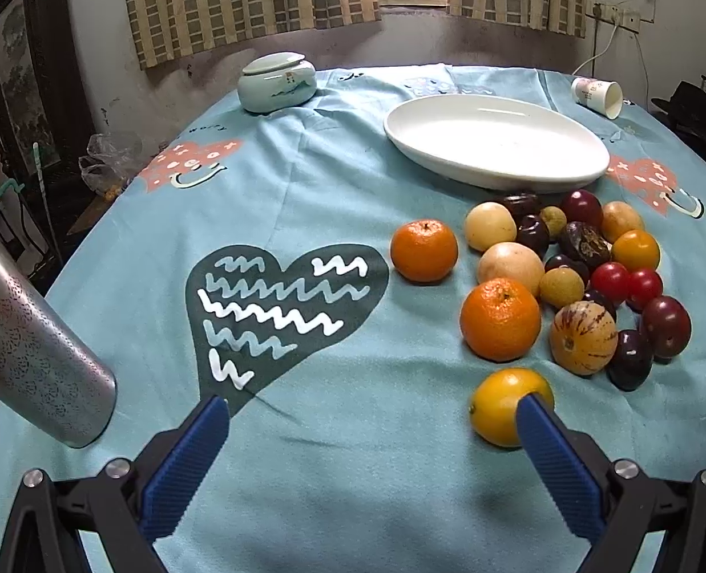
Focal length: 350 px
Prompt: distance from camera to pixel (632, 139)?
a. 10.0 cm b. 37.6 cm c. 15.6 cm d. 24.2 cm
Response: b

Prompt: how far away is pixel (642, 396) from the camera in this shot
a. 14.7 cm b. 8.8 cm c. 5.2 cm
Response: a

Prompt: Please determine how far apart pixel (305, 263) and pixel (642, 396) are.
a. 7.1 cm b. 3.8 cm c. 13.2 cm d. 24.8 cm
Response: d

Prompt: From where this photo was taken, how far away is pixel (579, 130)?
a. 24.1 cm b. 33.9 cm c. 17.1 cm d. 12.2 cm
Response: b

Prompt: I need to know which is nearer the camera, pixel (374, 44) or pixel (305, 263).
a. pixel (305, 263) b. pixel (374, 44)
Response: a

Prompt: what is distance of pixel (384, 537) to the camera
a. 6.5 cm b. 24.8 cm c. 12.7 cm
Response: c

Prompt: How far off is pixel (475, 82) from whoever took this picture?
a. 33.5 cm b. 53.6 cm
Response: b

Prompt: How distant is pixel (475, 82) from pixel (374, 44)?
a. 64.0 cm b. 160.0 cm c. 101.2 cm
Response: a

